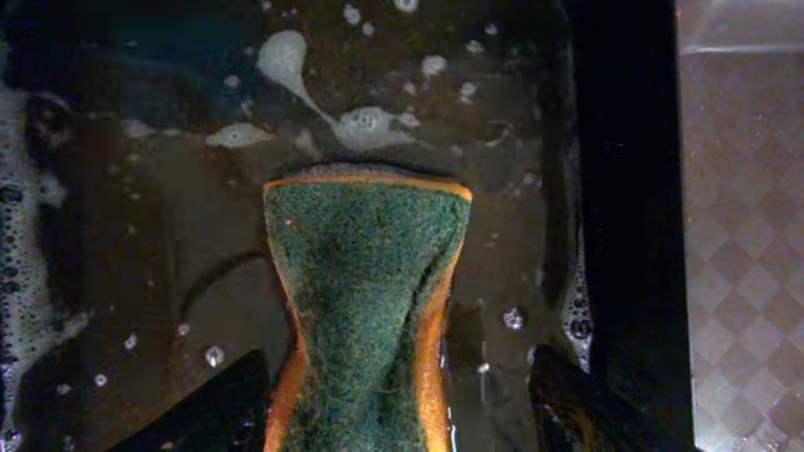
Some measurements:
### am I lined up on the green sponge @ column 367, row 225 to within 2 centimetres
No

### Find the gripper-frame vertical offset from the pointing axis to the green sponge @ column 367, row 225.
3.1 centimetres up

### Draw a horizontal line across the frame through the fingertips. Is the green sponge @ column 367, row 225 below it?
No

